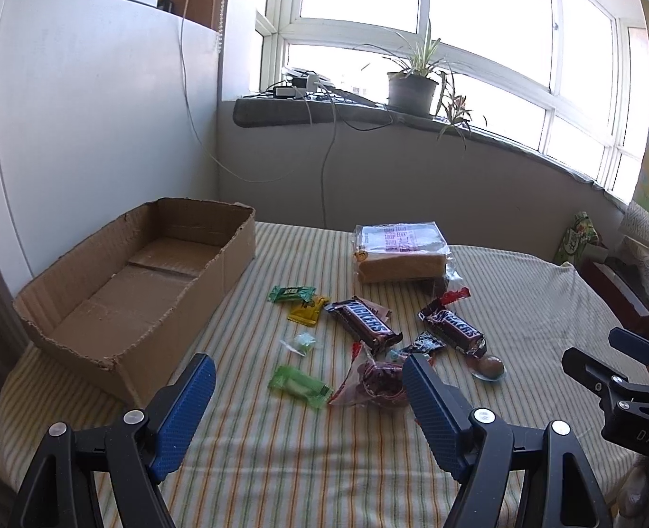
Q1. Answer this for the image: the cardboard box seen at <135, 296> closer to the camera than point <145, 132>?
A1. Yes

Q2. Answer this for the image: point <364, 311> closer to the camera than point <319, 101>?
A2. Yes

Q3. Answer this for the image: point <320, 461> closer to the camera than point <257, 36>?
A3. Yes

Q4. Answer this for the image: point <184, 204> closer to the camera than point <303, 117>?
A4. Yes

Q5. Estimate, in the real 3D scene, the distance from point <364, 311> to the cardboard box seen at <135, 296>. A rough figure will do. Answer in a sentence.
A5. Measured point to point, point <364, 311> and the cardboard box seen at <135, 296> are 9 inches apart.

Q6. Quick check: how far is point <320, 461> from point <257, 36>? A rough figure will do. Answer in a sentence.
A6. Point <320, 461> and point <257, 36> are 57 inches apart.

